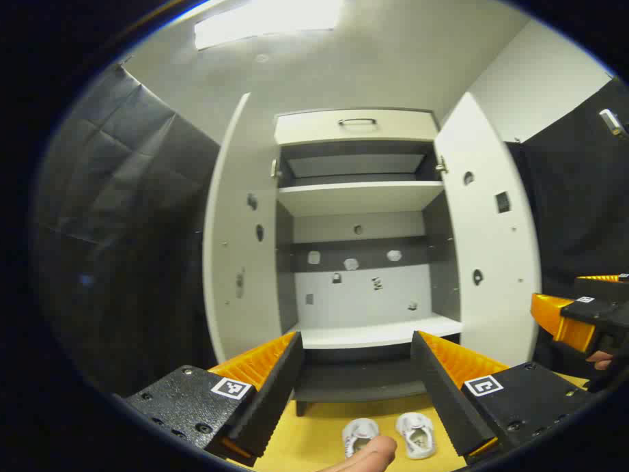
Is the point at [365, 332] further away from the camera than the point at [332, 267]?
No

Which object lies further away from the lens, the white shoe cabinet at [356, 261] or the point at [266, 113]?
white shoe cabinet at [356, 261]

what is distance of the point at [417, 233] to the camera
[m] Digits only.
0.684

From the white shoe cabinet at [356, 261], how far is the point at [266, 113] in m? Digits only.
0.566

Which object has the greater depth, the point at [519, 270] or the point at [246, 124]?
point at [246, 124]

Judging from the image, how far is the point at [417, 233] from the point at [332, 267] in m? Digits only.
0.321

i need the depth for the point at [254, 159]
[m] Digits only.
0.406

